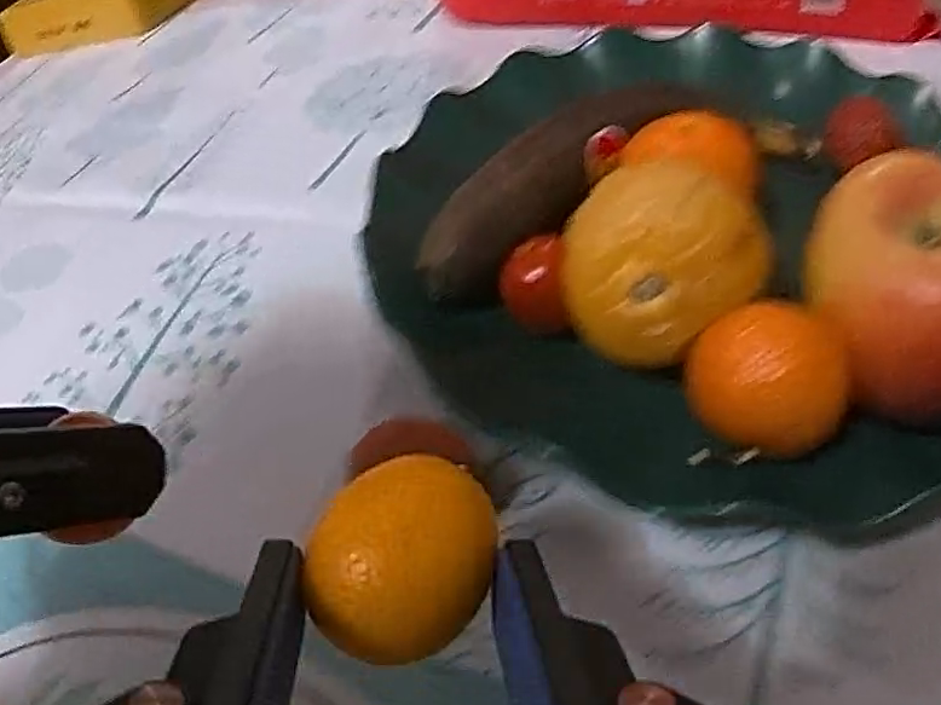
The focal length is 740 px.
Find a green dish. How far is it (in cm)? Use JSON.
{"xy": [940, 480], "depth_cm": 13.6}
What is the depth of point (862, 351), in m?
0.150
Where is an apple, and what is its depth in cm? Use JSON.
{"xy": [928, 287], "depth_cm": 13.6}
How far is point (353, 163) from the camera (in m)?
0.310
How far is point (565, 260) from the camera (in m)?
0.188
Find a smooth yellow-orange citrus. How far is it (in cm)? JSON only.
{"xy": [402, 559], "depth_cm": 10.6}
